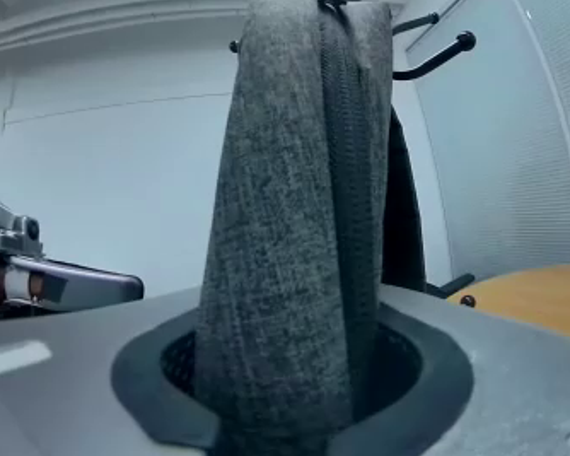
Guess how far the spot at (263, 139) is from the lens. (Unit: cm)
7.5 cm.
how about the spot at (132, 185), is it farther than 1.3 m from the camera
Yep.
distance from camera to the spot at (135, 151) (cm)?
173.7 cm.
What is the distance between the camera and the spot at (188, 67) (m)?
1.710 m.
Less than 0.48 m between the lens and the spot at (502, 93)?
Nope.
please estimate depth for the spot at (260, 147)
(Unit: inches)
3.0 in.
